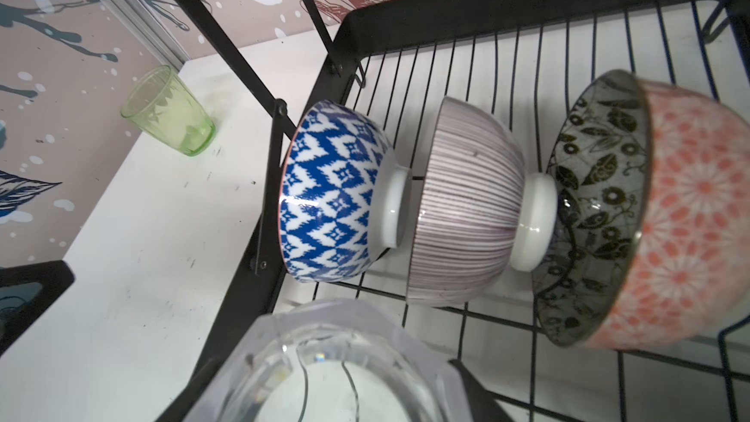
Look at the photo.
The blue-and-white bowl seen at (344, 192) measures 73 millimeters across.
The green tumbler measures 71 millimeters across.
Given the blue-and-white bowl seen at (344, 192) and the striped bowl seen at (481, 200), the farther one from the lens is the blue-and-white bowl.
From the viewpoint of this photo, the green tumbler is 352 millimeters away.
